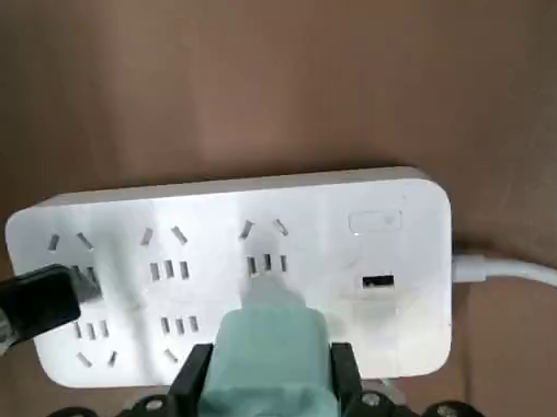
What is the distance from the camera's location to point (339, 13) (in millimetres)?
172

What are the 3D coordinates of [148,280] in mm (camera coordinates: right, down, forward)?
(-54, 30, 179)

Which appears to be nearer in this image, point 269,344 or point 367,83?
point 269,344

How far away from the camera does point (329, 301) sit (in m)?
0.17

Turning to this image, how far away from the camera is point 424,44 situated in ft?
0.56

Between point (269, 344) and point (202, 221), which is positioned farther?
point (202, 221)

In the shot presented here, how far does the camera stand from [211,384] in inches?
4.84

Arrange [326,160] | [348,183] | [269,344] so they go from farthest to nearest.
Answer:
[326,160] → [348,183] → [269,344]

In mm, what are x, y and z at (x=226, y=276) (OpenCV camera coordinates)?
(-21, 28, 175)

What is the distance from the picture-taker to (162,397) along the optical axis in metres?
0.11

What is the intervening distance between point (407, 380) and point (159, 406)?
0.477ft

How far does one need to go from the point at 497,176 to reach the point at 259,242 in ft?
0.36

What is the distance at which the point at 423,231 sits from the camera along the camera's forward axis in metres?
0.16

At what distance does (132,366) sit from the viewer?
0.628ft

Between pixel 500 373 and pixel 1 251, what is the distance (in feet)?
0.84

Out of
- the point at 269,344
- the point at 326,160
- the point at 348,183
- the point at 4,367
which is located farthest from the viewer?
the point at 4,367

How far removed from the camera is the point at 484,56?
0.17 meters

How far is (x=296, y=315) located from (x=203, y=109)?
97 millimetres

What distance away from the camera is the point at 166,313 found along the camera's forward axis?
182mm

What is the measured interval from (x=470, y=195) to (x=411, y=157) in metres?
0.03

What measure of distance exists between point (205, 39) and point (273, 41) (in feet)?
0.09

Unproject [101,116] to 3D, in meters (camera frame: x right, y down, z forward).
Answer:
(-0.079, -0.041, 0.192)

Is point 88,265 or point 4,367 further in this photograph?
point 4,367
